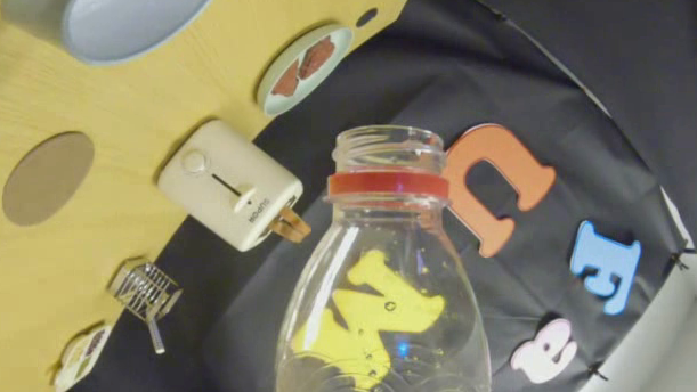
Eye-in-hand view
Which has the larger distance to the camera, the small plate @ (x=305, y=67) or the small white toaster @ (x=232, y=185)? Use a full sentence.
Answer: Comparing how far the small plate @ (x=305, y=67) and the small white toaster @ (x=232, y=185) are from the camera, the farther is the small plate.
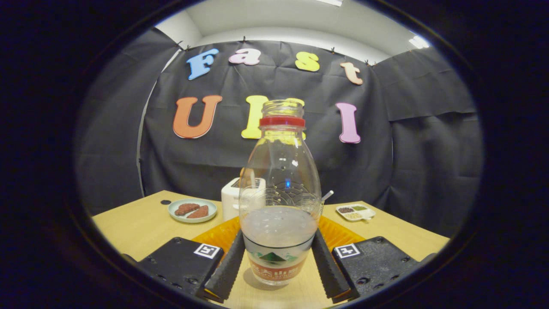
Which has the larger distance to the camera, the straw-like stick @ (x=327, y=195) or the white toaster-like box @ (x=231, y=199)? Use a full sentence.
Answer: Comparing how far the straw-like stick @ (x=327, y=195) and the white toaster-like box @ (x=231, y=199) are from the camera, the farther is the straw-like stick.
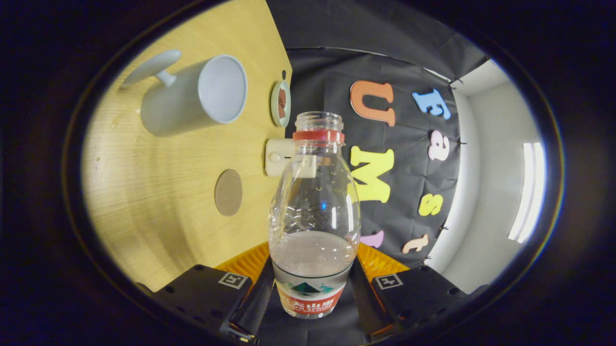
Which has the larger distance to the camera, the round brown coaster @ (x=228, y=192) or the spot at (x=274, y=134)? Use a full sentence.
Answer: Comparing how far the round brown coaster @ (x=228, y=192) and the spot at (x=274, y=134) are from the camera, the farther is the spot at (x=274, y=134).
